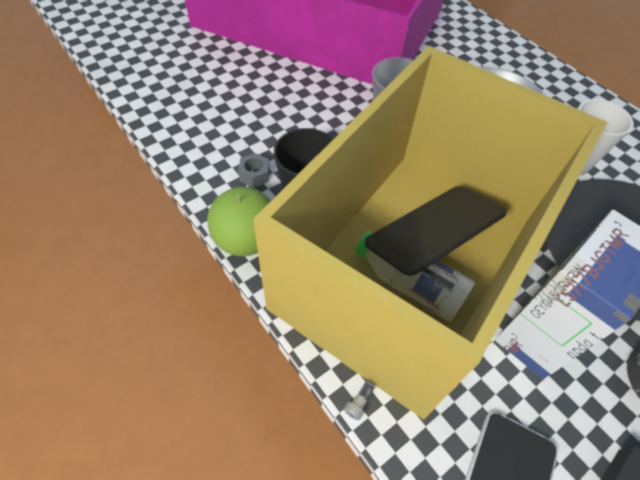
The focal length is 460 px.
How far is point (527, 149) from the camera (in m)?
0.517
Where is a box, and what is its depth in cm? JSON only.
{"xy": [580, 299], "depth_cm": 37.8}
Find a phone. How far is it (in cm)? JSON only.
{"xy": [434, 229], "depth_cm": 50.5}
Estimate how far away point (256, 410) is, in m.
1.076
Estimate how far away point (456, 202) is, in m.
0.539
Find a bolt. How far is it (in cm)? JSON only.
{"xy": [359, 402], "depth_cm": 44.7}
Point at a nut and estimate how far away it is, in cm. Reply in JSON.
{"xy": [254, 164], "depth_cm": 62.2}
